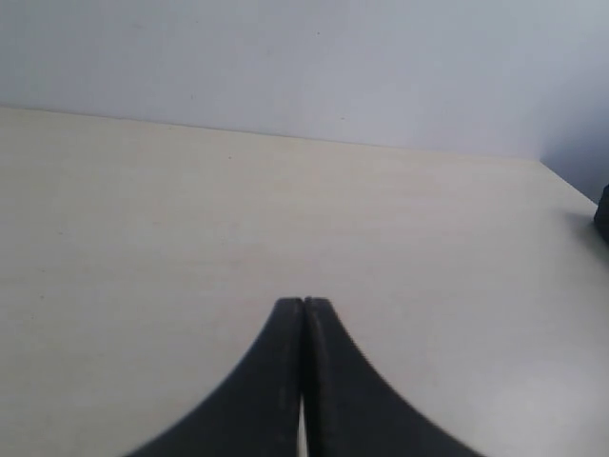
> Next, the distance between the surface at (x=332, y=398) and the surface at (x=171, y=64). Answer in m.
About 0.591 m
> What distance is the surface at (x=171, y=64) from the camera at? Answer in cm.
About 59.9 cm
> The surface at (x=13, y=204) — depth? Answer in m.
About 0.435 m
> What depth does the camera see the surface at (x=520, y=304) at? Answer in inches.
About 22.4 in
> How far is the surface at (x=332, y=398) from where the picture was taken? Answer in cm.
About 7.4 cm
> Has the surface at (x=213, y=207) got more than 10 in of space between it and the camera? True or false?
True
